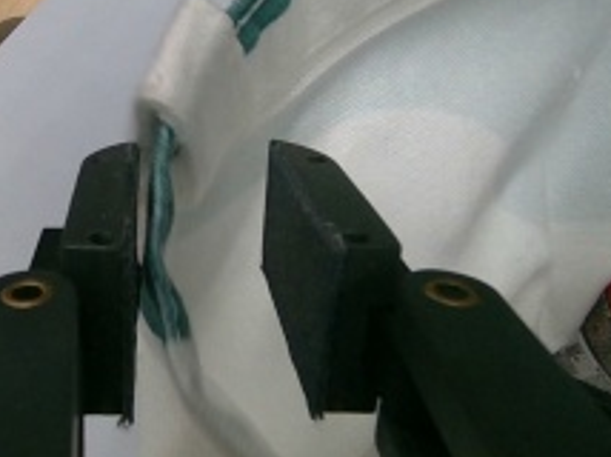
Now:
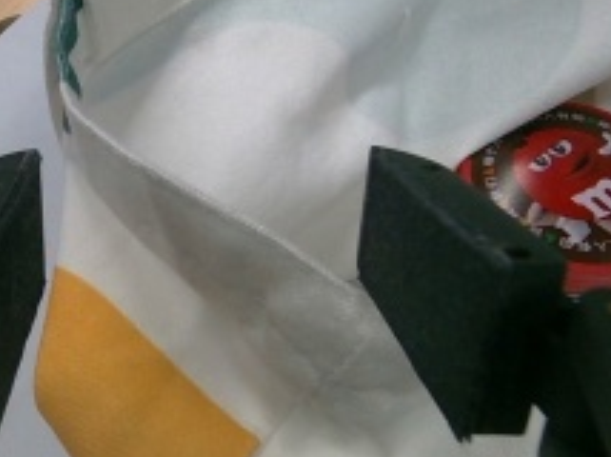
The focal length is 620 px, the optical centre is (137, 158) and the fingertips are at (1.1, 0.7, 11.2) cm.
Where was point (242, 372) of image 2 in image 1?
out of view
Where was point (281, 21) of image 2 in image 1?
[418, 107]
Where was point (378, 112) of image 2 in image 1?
[526, 204]
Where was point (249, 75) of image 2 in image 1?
[384, 189]
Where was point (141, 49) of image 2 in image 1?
[241, 170]
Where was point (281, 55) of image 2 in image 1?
[421, 158]
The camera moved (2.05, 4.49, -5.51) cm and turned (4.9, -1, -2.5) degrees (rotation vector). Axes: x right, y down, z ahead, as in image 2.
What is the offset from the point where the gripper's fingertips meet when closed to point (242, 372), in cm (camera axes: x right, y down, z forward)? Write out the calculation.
In image 1: out of view, so can't triangulate
Depth ≈ 15.7 cm
Right of the camera = (x − centre x) × depth ÷ focal length = (242 − 137) × 15.7 ÷ 620 = 2.7 cm
Down from the camera = (y − centre y) × depth ÷ focal length = (372 − 158) × 15.7 ÷ 620 = 5.4 cm
Offset = (right, down, depth) − fingertips = (2.7, 5.4, 15.7) − (1.1, 0.7, 11.2) = (1.6, 4.7, 4.5) cm
Between the fingers? no
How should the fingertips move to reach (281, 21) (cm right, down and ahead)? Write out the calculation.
In image 1: (418, 107)
Lens distortion: small
Corrected for the turn = (418, 107) rotated by (-4.9, 1, 2.5) degrees = (431, 173)
Parallax in y = 173 − 21 = 152 px
Pixels from centre = 173 − 158 = 15 px
Depth = (focal length × move down − pixels from centre × move ahead) ÷ parallax = (620 × 4.49 − 15 × (-5.51)) ÷ 152 = (2783.8 − (-82.65)) ÷ 152 = 2866.45 ÷ 152 = 18.9 cm
Right of the camera = (x − centre x) × depth ÷ focal length = (281 − 137) × 18.9 ÷ 620 = 4.4 cm
Down from the camera = (y − centre y) × depth ÷ focal length = (21 − 158) × 18.9 ÷ 620 = -4.2 cm
Offset = (right, down, depth) − fingertips = (4.4, -4.2, 18.9) − (1.1, 0.7, 11.2) = (3.3, -4.9, 7.7) cm
Between the fingers? no
